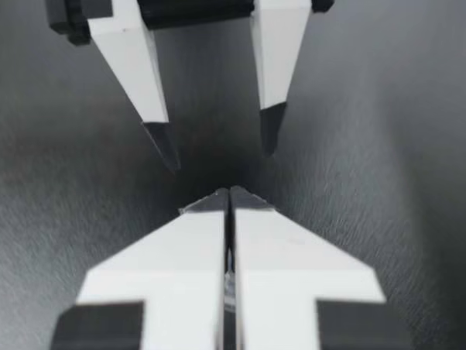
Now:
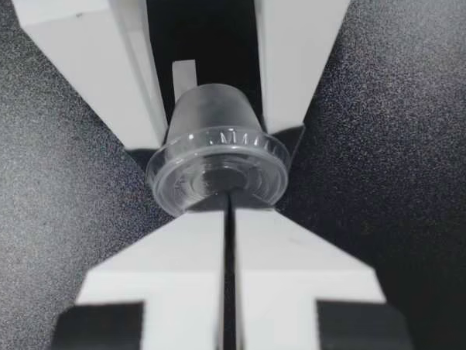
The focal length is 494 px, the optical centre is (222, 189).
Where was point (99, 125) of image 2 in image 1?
hidden
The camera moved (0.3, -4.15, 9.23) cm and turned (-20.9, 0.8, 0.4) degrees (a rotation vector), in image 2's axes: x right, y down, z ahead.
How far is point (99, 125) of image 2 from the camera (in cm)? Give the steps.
Match in image 1: hidden, so can't triangulate
Depth ≈ 18.5 cm
